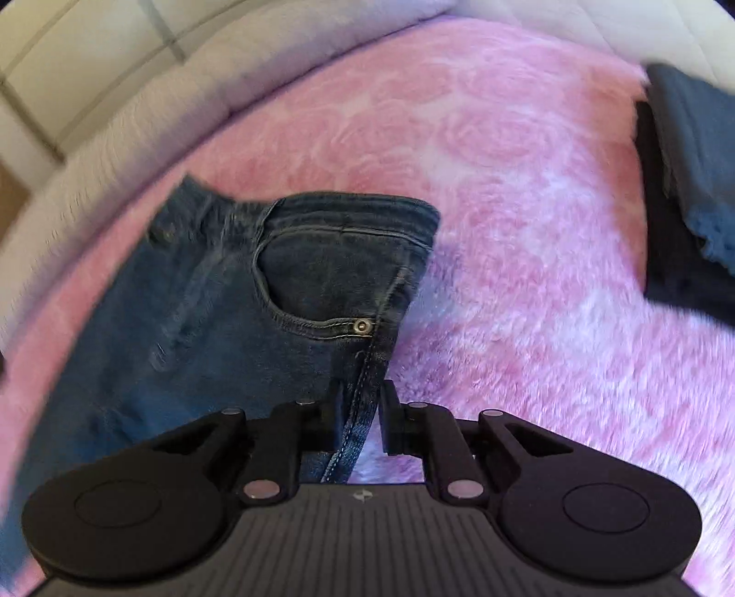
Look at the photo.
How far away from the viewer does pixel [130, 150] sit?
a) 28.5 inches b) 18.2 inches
b
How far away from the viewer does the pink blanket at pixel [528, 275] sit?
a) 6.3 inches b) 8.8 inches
b
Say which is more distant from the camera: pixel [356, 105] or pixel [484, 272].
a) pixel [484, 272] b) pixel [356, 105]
b
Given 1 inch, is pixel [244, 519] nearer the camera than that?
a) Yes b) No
b
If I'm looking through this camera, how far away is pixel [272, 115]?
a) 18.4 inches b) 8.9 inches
a
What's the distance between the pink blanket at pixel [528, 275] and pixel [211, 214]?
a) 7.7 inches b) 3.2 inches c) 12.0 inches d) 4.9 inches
c
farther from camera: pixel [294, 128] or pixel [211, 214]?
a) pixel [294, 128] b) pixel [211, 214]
a
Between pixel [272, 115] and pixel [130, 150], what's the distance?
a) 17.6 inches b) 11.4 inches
b
